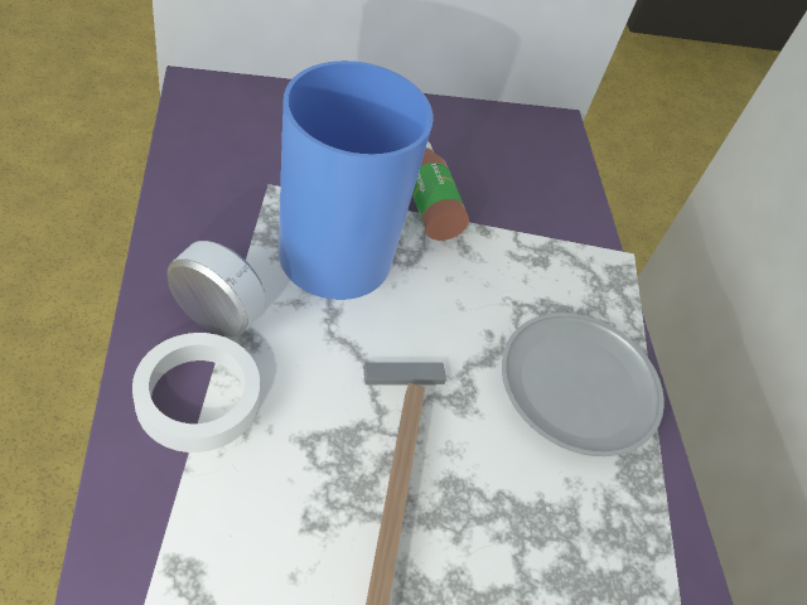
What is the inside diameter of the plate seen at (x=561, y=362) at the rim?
14.8 cm
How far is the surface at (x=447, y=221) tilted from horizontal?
90°
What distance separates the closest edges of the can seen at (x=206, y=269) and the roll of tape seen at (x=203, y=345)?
0.8 cm
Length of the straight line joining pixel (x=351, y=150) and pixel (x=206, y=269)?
19.6 cm
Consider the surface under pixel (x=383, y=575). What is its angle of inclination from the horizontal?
0°
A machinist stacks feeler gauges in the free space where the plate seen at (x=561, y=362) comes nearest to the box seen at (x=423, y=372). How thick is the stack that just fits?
5.3 cm
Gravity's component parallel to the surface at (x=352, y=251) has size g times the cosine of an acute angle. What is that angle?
2°
